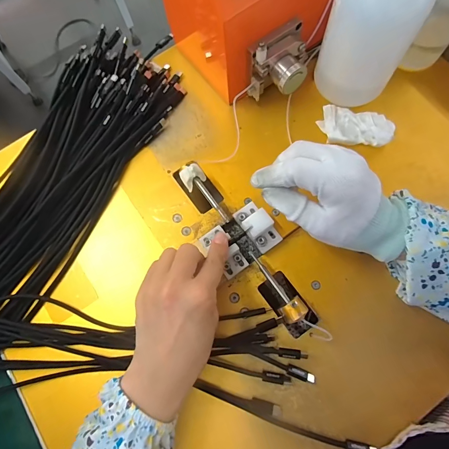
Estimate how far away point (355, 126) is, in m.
0.333
